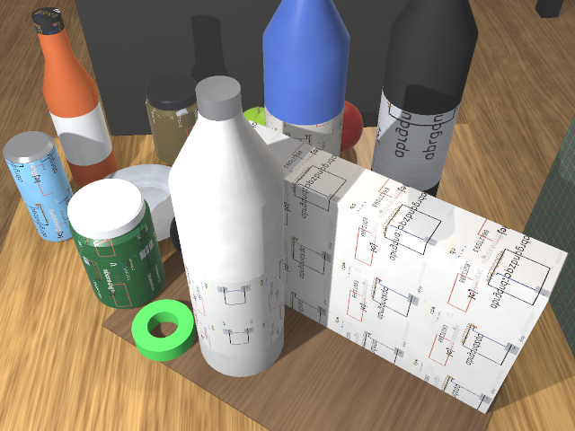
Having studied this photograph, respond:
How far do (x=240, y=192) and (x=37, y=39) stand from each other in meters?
2.188

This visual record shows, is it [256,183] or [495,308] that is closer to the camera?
[256,183]

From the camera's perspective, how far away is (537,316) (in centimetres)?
44.1

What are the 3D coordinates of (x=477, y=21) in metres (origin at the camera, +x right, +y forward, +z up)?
(0.774, 2.387, 0.789)

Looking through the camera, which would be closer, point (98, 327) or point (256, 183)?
point (256, 183)

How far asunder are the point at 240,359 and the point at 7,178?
142.8 cm

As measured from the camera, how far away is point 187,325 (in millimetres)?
605

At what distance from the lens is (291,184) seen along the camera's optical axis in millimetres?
509

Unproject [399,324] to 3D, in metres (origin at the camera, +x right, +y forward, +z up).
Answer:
(0.105, 0.548, -0.102)

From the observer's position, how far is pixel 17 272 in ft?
2.228

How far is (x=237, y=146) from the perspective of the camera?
40.5cm

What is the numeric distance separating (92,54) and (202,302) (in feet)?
2.659

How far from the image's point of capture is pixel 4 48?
2229mm

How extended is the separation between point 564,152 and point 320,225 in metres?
0.583

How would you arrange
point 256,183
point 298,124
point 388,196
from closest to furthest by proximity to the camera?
point 256,183 < point 388,196 < point 298,124

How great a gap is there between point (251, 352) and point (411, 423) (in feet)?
0.544

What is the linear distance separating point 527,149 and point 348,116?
1247 mm

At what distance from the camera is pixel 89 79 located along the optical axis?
69.2cm

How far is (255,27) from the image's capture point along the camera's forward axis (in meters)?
1.127

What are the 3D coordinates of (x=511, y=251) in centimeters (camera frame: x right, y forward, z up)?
(17.4, 45.5, -2.8)

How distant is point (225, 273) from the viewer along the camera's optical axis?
0.465m

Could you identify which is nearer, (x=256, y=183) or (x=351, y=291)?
(x=256, y=183)

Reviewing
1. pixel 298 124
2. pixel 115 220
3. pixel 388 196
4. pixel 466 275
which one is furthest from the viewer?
pixel 298 124
